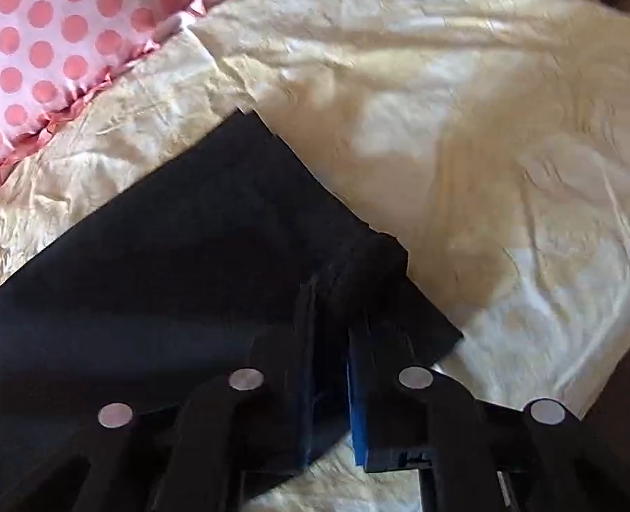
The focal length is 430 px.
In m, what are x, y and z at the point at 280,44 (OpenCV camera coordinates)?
(-0.025, -0.143, 0.264)

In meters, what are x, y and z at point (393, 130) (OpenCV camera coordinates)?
(0.035, -0.055, 0.180)

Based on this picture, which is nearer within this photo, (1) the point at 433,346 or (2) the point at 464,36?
(1) the point at 433,346

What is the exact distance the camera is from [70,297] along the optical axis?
0.704 feet

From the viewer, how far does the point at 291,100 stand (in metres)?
0.222

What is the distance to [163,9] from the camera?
375mm

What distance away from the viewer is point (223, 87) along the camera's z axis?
261 mm

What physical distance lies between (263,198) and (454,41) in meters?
0.130

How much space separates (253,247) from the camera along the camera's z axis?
0.187m

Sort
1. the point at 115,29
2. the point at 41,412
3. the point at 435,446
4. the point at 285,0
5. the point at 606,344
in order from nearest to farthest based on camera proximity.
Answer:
the point at 435,446 → the point at 606,344 → the point at 41,412 → the point at 285,0 → the point at 115,29

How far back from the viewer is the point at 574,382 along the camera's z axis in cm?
10.7

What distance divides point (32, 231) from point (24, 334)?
0.096 meters

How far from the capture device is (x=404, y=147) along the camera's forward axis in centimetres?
17.2

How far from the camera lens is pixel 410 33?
214 mm

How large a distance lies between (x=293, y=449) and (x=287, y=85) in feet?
0.679

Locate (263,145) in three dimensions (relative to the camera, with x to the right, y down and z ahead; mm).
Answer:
(-25, -52, 199)

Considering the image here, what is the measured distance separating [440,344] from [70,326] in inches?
7.45

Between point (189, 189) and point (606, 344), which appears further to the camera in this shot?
point (189, 189)

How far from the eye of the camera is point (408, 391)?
8.3 centimetres

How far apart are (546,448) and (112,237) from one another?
0.225 meters

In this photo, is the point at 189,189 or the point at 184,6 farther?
the point at 184,6

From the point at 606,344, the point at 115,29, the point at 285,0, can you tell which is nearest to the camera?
the point at 606,344

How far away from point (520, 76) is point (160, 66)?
0.303 metres
